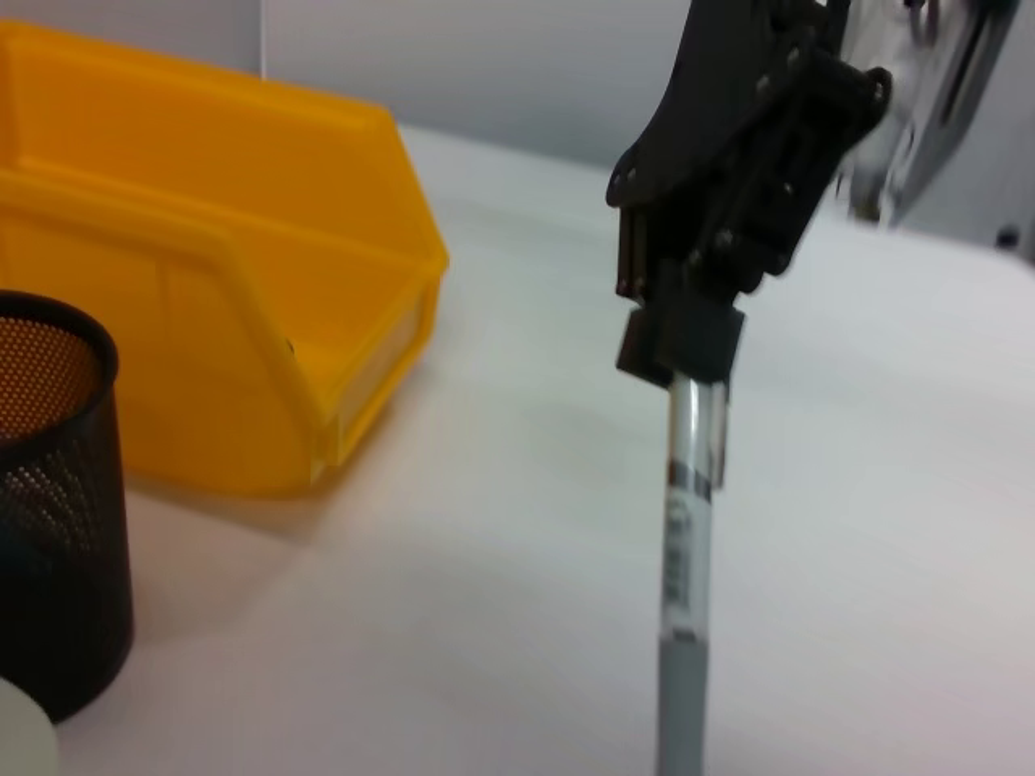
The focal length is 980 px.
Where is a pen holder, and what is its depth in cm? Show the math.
Pixel: (67, 598)
Edges: (66, 306), (66, 716)
Size in pixels = 716 - 306 = 410 px
True size ≈ 12.1 cm
Distance from the camera = focal length × true size / size in pixels = 980 × 12.1 / 410 = 28.9 cm
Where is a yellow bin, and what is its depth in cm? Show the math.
Pixel: (253, 238)
Edges: (149, 474), (239, 75)
Size in pixels = √((239 - 149)² + (474 - 75)²) = 409 px
True size ≈ 17.3 cm
Distance from the camera = focal length × true size / size in pixels = 980 × 17.3 / 409 = 41.5 cm
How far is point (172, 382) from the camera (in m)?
0.354
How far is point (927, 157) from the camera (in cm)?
188.5
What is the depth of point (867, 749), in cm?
33.2
